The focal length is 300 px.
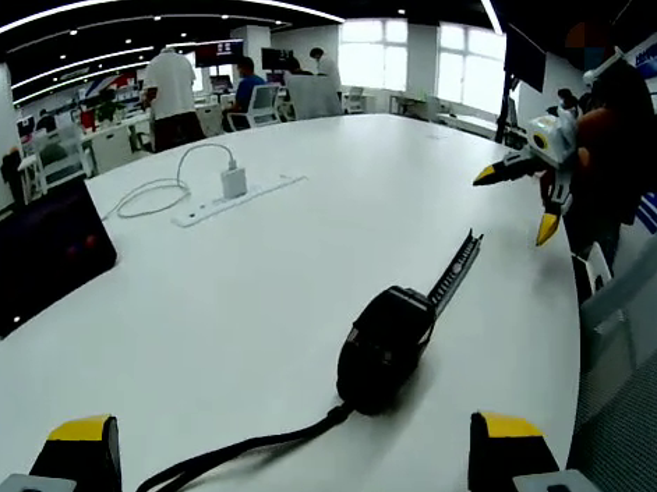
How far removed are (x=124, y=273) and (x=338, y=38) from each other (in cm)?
721.3

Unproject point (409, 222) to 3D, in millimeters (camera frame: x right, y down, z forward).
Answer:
(133, -40, 479)

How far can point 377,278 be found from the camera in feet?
1.145

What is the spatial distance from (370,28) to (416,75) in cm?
156.7

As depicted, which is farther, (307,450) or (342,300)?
(342,300)

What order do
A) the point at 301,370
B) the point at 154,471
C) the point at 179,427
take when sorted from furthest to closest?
the point at 301,370, the point at 179,427, the point at 154,471

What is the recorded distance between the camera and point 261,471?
157 millimetres

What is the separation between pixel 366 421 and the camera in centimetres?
19.8

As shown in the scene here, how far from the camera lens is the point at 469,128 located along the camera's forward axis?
2.962 meters

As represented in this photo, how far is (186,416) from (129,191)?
0.589m

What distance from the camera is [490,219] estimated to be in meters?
0.530

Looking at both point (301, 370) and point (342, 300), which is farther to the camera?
point (342, 300)

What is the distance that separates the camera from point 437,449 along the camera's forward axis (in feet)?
0.577

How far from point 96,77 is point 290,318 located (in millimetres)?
7180

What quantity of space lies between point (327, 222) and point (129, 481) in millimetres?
414

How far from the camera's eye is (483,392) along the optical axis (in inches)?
8.62

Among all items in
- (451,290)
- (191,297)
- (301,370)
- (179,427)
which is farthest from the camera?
(451,290)

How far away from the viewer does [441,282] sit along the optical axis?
1.089 ft

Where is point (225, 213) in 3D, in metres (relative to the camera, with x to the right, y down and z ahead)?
(-0.171, -0.056, 0.475)

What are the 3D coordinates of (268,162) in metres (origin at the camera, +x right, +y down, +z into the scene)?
(-0.151, -0.217, 0.736)

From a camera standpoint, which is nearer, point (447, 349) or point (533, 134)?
point (447, 349)

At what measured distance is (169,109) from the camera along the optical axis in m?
2.465

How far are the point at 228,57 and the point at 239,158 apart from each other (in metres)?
3.756
